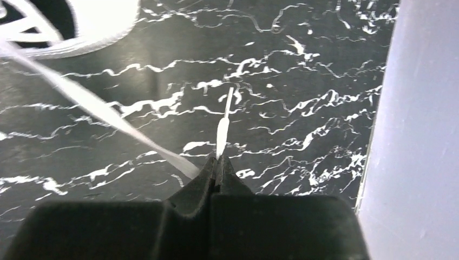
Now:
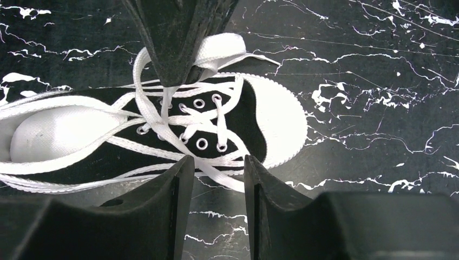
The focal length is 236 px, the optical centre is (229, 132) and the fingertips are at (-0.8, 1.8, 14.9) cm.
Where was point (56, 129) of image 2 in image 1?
out of view
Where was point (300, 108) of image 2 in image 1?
out of view
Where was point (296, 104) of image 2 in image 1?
out of view
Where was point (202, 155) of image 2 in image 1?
out of view
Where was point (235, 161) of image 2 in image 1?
[28, 34]
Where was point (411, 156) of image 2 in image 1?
[260, 35]
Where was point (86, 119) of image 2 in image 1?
out of view
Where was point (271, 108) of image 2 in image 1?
out of view
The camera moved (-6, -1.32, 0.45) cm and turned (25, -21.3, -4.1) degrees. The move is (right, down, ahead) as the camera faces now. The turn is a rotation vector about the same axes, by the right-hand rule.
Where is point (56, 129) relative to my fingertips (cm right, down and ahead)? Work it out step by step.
In image 1: out of view, so can't triangulate
Estimated depth ≈ 15.9 cm
Right of the camera ≈ -11.9 cm
Down from the camera ≈ -0.2 cm
From the fingertips = (right, down, depth) - fingertips = (-11.9, -0.2, 15.9) - (-0.8, 1.8, 14.9) = (-11.1, -2.0, 1.0) cm
Between the fingers? no
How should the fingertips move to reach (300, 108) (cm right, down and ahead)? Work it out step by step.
In image 1: out of view, so can't triangulate
Estimated depth ≈ 20.9 cm
Right of the camera = (x - centre x) · depth / focal length = (300 - 229) · 20.9 / 236 = 6.3 cm
Down from the camera = (y - centre y) · depth / focal length = (108 - 132) · 20.9 / 236 = -2.1 cm
From the fingertips = (right, down, depth) - fingertips = (6.3, -2.1, 20.9) - (-0.8, 1.8, 14.9) = (7.1, -3.9, 6.0) cm
Between the fingers? no
